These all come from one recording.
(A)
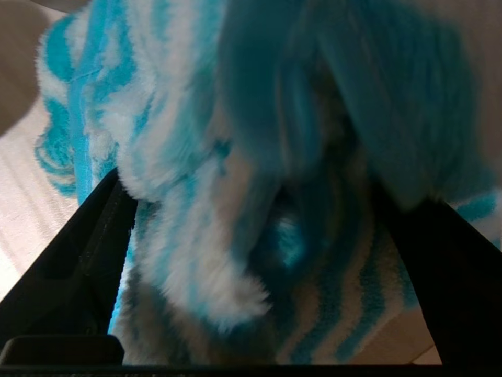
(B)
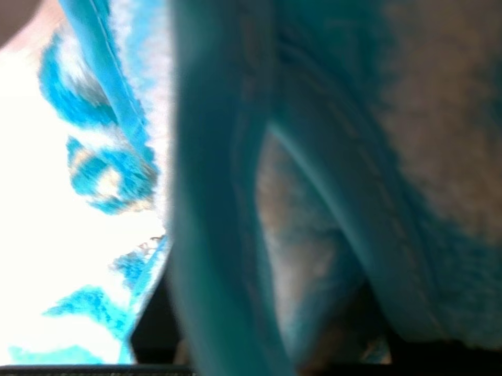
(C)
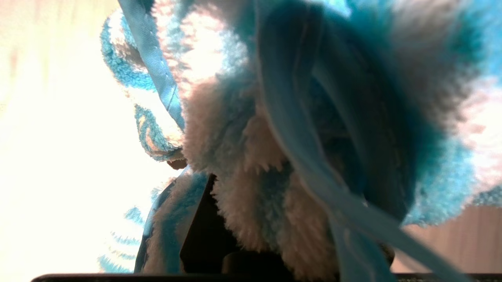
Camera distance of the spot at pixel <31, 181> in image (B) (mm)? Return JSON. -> {"value_mm": 157}
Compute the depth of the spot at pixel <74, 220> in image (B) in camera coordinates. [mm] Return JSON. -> {"value_mm": 158}
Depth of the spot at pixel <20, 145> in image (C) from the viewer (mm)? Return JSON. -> {"value_mm": 197}
